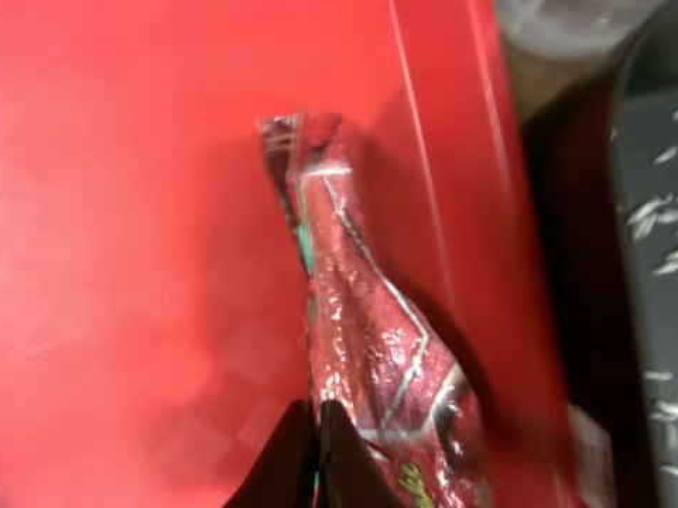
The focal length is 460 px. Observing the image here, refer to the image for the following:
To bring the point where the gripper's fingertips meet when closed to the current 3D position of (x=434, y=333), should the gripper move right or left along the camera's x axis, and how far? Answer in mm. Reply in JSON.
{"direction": "right", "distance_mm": 25}

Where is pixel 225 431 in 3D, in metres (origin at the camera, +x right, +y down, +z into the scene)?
(-0.025, 0.039, 0.101)

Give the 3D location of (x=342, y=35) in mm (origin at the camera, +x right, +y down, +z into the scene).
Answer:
(1, -49, 103)

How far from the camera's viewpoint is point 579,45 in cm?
11.0

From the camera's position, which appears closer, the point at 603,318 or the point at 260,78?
the point at 603,318

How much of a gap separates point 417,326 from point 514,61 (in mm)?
65

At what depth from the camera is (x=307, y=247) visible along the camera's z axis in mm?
94

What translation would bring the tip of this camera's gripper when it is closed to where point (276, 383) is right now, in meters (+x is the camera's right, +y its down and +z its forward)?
(-0.009, -0.006, 0.007)

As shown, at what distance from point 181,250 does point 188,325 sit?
0.65 inches

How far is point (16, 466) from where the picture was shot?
9.3 cm

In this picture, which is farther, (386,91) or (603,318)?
(386,91)

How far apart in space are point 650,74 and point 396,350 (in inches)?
3.67

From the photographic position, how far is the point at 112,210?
3.76 inches

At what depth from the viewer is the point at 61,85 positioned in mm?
93

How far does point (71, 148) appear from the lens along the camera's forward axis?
0.308 feet

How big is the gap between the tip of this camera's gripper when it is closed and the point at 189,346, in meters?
0.031

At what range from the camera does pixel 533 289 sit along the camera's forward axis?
0.295 feet

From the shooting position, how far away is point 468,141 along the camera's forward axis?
9.7 cm

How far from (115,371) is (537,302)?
0.088 metres

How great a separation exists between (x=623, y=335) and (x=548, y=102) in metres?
0.055

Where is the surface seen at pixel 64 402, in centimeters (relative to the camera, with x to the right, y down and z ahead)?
(-5.9, 3.2, 9.5)

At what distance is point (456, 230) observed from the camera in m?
0.100

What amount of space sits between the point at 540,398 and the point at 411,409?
0.025 m

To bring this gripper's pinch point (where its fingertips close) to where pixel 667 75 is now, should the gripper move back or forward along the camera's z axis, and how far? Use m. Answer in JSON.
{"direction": "forward", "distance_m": 0.022}
